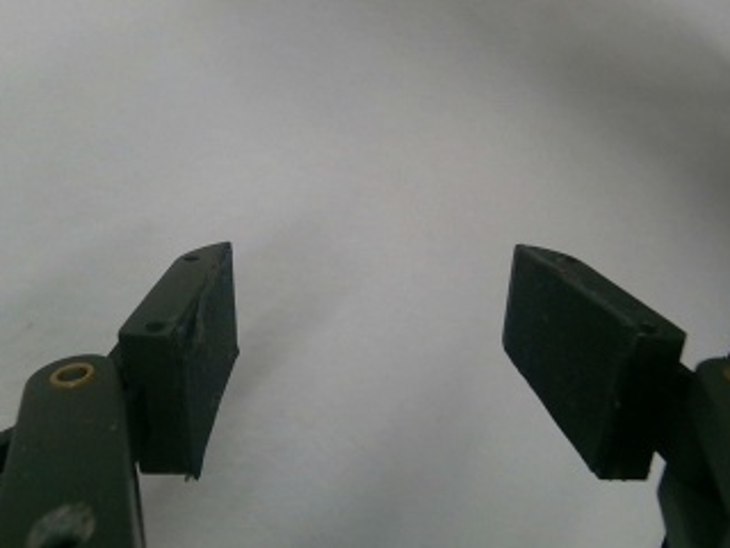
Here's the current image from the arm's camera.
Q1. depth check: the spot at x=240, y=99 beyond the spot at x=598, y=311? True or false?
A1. true

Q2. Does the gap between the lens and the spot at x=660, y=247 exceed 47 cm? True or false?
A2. false

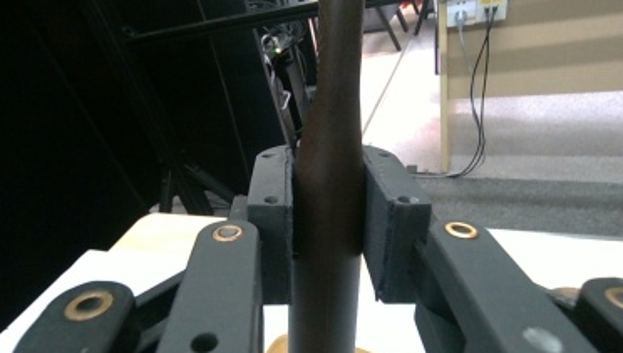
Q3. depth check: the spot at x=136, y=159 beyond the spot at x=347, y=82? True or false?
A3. true

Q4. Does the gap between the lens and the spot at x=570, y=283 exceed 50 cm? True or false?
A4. false

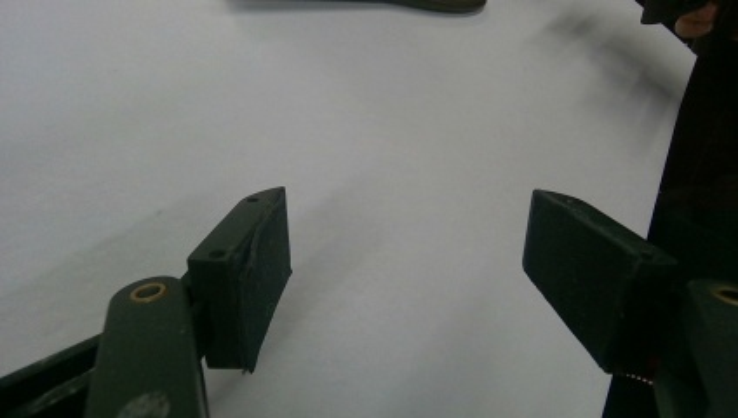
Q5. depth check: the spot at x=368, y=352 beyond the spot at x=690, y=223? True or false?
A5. false

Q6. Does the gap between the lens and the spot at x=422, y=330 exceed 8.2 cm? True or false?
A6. true

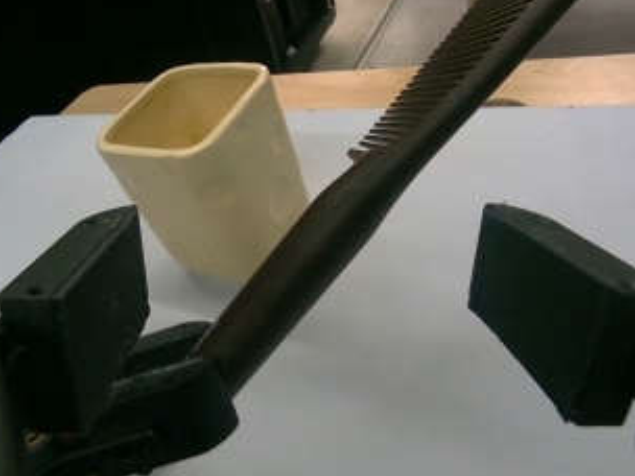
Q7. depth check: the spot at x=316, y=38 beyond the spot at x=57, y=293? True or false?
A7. true

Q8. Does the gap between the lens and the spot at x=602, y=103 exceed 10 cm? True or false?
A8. true

